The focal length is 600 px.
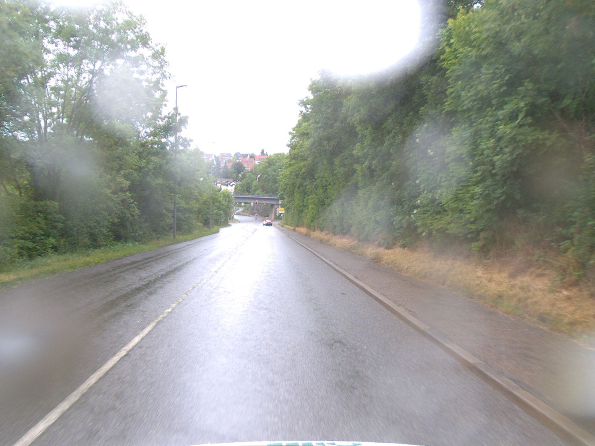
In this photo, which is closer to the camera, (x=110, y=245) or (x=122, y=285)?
(x=122, y=285)

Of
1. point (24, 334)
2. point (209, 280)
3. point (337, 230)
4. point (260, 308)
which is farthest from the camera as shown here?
point (337, 230)

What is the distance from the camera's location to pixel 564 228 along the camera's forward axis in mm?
12763

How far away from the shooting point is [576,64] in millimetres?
12193

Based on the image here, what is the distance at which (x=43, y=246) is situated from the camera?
21.4 meters

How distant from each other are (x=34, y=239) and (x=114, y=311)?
43.9 ft

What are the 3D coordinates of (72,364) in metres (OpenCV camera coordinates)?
(-2.40, 1.44, 6.35)

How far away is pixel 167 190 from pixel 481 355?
101 ft

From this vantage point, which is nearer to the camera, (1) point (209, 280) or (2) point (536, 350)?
(2) point (536, 350)

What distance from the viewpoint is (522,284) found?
38.6ft

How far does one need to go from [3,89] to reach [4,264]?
4.23 meters

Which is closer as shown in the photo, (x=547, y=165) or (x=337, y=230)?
(x=547, y=165)

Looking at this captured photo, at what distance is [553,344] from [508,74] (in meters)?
7.14

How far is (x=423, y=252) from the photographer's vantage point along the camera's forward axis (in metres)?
20.5

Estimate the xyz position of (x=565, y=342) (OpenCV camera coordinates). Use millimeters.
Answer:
(3498, 1487, 7926)

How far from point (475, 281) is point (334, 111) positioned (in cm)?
2574

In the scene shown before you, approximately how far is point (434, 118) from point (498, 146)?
5151 mm

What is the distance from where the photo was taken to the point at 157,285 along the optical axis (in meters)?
14.0

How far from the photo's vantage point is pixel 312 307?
1082 cm

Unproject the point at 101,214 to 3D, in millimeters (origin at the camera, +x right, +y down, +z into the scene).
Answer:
(-8971, -387, 27325)

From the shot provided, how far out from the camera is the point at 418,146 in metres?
23.0

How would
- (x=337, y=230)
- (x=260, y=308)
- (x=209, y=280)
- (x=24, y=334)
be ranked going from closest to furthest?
(x=24, y=334) < (x=260, y=308) < (x=209, y=280) < (x=337, y=230)

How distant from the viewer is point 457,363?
6596 mm
